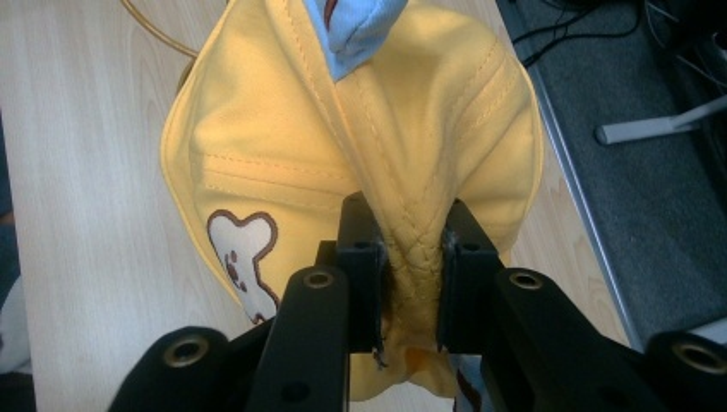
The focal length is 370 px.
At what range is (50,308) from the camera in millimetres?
320

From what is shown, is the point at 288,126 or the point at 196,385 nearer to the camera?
the point at 196,385

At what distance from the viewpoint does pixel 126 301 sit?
33.6 centimetres

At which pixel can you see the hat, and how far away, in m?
(360, 162), 0.085 m

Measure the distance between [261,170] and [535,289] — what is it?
0.252ft

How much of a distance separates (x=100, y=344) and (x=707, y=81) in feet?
7.22

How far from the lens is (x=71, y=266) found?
0.33 metres

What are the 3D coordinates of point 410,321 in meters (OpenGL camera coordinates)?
(0.012, -0.029, -0.093)

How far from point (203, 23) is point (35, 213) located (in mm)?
255

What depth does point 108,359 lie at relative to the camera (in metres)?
0.32

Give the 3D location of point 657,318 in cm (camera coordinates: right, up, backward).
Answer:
(99.2, -38.0, -124.4)

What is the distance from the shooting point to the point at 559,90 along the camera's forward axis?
1369 millimetres

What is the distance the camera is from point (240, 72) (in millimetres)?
110

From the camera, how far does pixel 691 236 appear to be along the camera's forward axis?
1371 mm

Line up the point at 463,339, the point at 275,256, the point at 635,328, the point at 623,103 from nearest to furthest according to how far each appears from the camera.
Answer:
1. the point at 463,339
2. the point at 275,256
3. the point at 635,328
4. the point at 623,103

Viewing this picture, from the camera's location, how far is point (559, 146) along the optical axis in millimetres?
1305

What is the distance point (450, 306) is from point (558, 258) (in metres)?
0.45

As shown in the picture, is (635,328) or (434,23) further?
(635,328)
